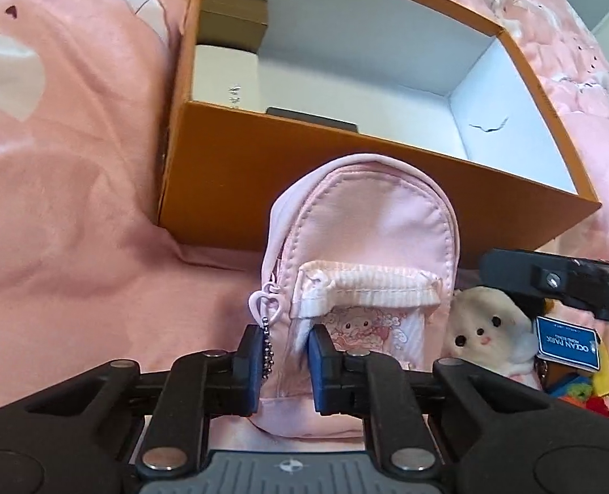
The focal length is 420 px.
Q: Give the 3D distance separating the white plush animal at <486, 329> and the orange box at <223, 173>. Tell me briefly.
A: 8 inches
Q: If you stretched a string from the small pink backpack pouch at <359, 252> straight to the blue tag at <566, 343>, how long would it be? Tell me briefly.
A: Roughly 8 inches.
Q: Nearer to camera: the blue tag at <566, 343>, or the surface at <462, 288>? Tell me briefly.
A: The blue tag at <566, 343>, I think.
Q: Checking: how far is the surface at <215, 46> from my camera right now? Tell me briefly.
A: About 12 inches from the camera.
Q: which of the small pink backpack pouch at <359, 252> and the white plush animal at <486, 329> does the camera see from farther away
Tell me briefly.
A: It's the white plush animal.
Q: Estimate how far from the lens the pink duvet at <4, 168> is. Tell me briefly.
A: Around 6 inches.
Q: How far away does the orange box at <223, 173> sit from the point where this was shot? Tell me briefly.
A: The camera is 8 inches from the orange box at <223, 173>.
